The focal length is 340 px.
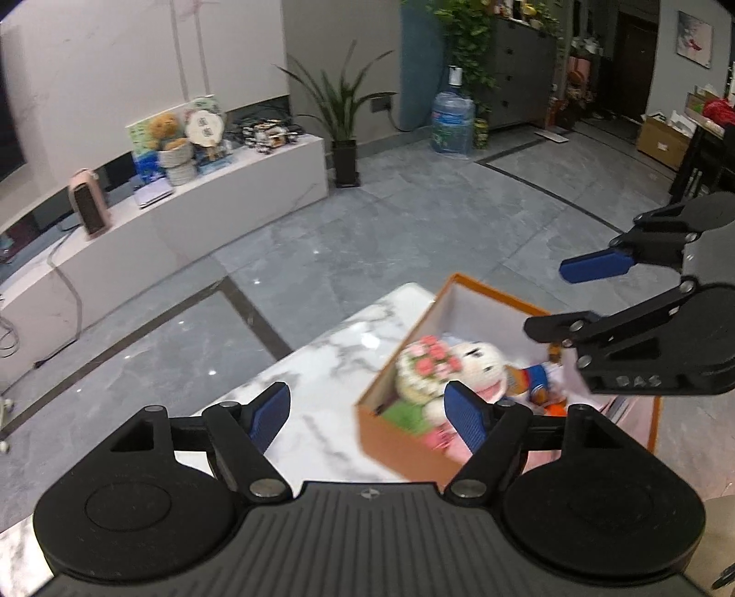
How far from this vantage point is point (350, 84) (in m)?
1.56

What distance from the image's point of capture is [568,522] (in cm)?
4.4

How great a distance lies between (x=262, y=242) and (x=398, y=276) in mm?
585

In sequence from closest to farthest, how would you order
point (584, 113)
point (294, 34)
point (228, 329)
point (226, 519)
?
point (226, 519) < point (228, 329) < point (294, 34) < point (584, 113)

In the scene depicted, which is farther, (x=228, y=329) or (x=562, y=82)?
(x=562, y=82)

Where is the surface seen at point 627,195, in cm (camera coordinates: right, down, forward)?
(175.7, -76.2, 174.5)

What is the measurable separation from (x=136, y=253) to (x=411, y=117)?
1.81 meters

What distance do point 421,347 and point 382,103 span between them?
1.94 metres

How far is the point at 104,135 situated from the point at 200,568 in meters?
1.51

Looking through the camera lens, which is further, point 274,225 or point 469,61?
point 469,61

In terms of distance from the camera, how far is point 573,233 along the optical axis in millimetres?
1384

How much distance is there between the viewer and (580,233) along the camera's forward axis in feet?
4.54

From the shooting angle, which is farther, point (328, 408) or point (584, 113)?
point (584, 113)

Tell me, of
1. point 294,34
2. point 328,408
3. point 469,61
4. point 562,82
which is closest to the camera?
point 328,408

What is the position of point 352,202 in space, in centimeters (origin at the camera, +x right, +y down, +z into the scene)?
(-8.1, -49.0, 155.1)

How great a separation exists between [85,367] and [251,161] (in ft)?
3.38

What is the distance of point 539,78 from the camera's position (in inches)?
82.78

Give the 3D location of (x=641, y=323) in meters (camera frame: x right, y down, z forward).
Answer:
(0.117, 0.007, 0.112)

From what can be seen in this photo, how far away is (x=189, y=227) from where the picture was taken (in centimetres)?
118.4

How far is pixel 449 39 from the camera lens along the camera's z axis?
5.558 ft

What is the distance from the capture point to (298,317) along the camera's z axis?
106.1 centimetres

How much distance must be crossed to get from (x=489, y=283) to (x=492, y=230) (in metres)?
0.35

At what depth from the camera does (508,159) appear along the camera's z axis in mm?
1970
